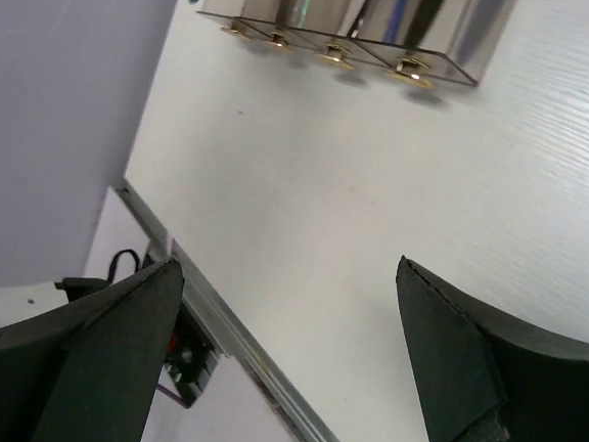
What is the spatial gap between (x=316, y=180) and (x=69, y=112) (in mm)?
472

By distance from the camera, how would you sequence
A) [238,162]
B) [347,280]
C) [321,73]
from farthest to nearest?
[238,162], [321,73], [347,280]

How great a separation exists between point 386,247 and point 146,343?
0.842 ft

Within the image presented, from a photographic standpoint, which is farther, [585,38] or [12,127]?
[12,127]

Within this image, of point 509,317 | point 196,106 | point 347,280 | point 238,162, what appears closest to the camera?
point 509,317

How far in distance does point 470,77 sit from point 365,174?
0.385ft

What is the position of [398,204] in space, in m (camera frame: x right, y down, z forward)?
(0.088, -0.014, 0.337)

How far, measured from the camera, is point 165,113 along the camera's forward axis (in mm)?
627

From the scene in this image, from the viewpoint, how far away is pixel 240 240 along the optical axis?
480 millimetres

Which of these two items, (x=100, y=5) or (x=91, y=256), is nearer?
(x=100, y=5)

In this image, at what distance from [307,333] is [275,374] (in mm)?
68

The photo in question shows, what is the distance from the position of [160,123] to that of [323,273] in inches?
15.86

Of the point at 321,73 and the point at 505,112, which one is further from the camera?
the point at 321,73

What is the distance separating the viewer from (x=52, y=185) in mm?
688

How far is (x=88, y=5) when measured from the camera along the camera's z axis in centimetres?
59.0

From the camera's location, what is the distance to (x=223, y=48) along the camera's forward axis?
52.9 centimetres

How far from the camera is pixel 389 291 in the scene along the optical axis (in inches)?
13.30

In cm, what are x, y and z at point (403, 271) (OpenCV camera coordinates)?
(4.0, 1.8, 14.4)

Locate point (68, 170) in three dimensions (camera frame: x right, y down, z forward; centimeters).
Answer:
(-38.6, -8.6, 69.0)

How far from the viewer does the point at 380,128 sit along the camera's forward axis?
0.353 m

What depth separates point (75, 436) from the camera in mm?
82

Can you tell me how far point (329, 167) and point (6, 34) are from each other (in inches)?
19.58

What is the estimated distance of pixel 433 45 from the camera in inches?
12.71
